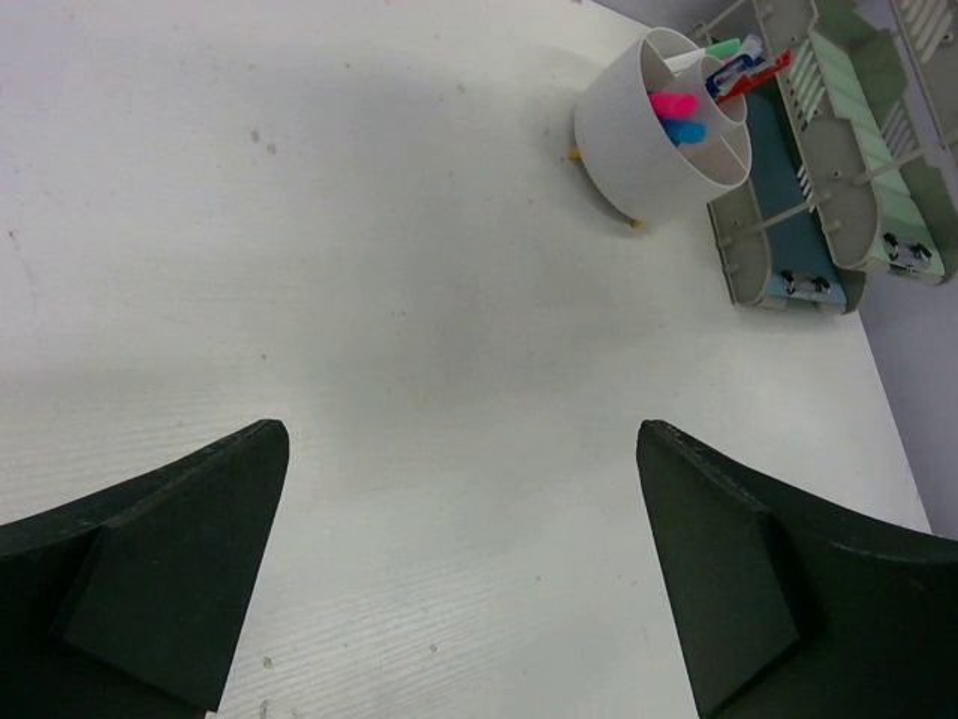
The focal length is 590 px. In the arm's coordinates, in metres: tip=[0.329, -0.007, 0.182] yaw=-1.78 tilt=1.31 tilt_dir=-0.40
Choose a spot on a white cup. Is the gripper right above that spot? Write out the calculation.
White cup: pixel (636, 167)
Going straight down, the gripper lands at: (262, 510)
Offset right in the picture ~ 0.240 m
Offset up in the picture ~ 0.280 m
Picture right, in the arm's axes = (cos(yaw), sin(yaw)) = (cos(-1.78), sin(-1.78)) = (-0.208, -0.978)
Picture up, in the arm's axes = (-sin(yaw), cos(yaw)) = (0.978, -0.208)
Move = offset right * picture right + offset up * picture up = 0.240 * (-0.208, -0.978) + 0.280 * (0.978, -0.208) = (0.224, -0.293) m
Target = tip + move = (0.329, -0.007) + (0.224, -0.293) = (0.553, -0.300) m
Distance to move = sqrt(0.224**2 + (-0.293)**2) = 0.369 m
Lined up (within 0.02 m)? 0.369 >= 0.02, so no
